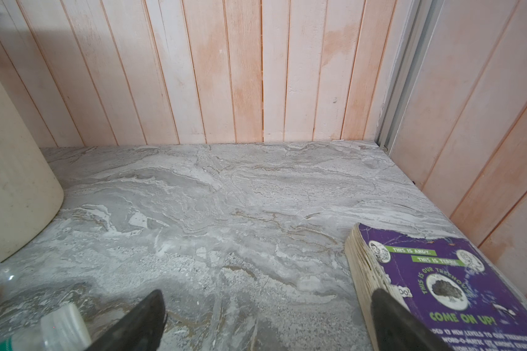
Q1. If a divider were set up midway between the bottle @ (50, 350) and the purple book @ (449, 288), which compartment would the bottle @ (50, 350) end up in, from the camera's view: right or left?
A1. left

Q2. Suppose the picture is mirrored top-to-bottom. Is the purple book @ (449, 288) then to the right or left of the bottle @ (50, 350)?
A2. right

